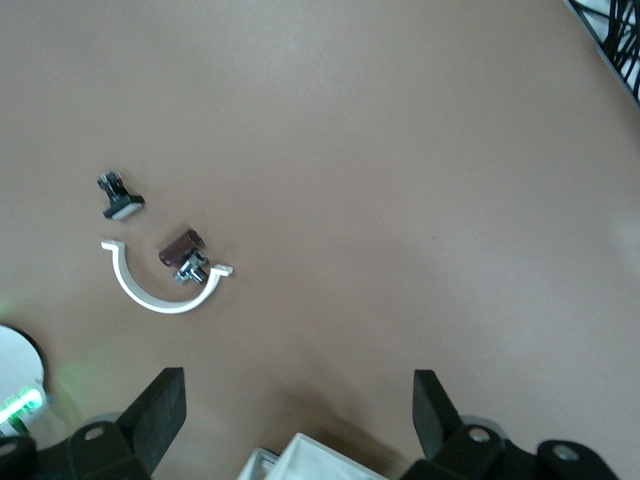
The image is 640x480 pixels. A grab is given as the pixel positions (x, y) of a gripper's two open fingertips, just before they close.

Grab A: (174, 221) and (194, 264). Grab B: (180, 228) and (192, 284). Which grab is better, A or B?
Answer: B

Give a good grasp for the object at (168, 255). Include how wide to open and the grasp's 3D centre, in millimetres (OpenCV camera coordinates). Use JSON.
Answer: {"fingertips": [[167, 268], [209, 250]], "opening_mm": 75, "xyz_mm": [-207, 24, 593]}

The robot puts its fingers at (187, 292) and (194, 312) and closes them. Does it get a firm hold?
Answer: Yes

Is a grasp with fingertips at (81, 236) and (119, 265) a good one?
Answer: No

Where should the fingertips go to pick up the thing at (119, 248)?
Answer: [[169, 317], [170, 293]]

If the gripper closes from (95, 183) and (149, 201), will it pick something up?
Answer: Yes

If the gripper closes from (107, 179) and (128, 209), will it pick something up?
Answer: No

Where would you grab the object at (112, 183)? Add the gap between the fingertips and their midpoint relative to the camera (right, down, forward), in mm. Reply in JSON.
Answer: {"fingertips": [[102, 196], [147, 197]], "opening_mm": 71, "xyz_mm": [-296, -71, 574]}

